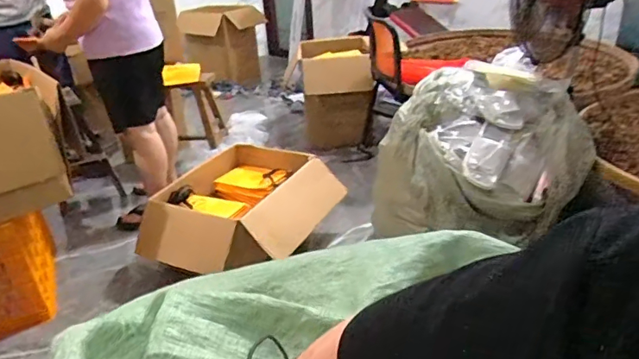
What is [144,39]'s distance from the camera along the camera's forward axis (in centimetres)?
192.5

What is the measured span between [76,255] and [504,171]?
1.720 m

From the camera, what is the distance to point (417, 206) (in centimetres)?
156.4

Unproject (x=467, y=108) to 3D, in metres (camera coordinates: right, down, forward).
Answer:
(0.479, -0.230, 1.589)

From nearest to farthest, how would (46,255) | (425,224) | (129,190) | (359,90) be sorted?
1. (425,224)
2. (46,255)
3. (129,190)
4. (359,90)

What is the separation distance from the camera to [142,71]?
2010mm

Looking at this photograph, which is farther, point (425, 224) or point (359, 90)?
point (359, 90)

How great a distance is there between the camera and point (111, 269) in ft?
6.414

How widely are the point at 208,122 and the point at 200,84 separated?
0.922 feet

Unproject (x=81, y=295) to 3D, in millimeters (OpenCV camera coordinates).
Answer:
(-943, 460, 1949)

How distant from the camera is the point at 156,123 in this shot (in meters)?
2.107

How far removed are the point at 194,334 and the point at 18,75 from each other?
5.059 feet

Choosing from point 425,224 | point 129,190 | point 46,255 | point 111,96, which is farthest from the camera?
point 129,190

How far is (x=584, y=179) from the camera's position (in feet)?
4.947

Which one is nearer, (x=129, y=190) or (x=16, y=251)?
(x=16, y=251)

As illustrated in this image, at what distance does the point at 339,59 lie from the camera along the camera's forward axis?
2.524 metres

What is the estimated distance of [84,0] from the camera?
1717 mm

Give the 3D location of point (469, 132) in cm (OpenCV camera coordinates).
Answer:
(48.1, -15.1, 157.9)

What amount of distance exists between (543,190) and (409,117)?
46.9cm

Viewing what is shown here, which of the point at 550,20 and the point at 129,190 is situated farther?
the point at 129,190

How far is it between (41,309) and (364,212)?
4.238 feet

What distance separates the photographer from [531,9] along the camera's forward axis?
5.857ft

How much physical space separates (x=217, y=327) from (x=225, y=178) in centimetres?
143.1
